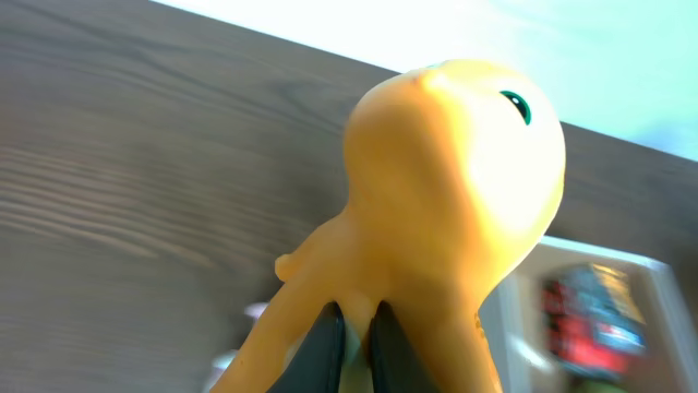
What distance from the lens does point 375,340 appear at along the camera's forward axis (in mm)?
73

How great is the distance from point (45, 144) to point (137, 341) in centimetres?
22.7

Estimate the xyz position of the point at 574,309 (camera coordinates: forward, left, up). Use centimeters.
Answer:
(35.0, -22.3, -11.2)

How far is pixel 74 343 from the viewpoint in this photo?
11.33 inches

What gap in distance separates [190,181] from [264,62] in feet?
0.68

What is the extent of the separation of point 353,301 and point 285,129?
1.248 feet

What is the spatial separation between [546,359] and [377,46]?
0.45m

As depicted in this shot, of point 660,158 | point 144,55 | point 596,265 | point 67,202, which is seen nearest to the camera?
point 67,202

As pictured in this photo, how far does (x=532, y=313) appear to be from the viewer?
15.88 inches

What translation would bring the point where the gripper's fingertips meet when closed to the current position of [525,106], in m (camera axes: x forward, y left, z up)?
(0.006, -0.051, 0.060)

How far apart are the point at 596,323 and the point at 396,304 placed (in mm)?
352

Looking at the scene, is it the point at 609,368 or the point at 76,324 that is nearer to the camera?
the point at 76,324

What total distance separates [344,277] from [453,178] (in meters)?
0.04

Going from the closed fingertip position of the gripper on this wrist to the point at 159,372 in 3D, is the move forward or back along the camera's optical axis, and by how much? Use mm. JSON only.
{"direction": "forward", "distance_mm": 198}

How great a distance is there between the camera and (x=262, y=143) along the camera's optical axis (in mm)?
428

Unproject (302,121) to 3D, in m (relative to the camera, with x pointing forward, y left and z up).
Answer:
(0.460, 0.063, 0.098)

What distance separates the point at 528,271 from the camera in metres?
0.40

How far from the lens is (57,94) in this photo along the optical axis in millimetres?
387

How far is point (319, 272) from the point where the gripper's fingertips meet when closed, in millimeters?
16

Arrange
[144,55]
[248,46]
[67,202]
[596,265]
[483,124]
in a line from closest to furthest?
[483,124], [67,202], [596,265], [144,55], [248,46]

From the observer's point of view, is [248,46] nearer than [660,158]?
Yes

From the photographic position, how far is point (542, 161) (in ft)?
0.33

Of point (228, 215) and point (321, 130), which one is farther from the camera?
point (321, 130)

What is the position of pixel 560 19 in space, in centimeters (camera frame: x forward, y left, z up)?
(45.6, -27.2, 23.2)

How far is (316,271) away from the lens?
103mm

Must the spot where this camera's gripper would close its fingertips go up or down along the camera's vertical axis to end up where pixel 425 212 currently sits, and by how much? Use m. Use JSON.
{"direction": "up", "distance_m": 0.030}

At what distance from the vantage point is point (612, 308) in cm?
34.5
